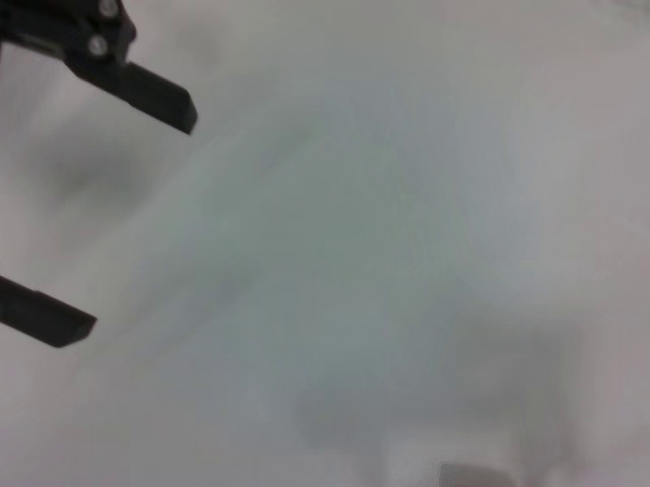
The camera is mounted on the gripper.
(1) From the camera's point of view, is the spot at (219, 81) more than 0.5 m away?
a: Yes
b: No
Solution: b
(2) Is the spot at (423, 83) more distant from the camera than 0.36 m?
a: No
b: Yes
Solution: a
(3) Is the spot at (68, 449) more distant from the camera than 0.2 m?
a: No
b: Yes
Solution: b
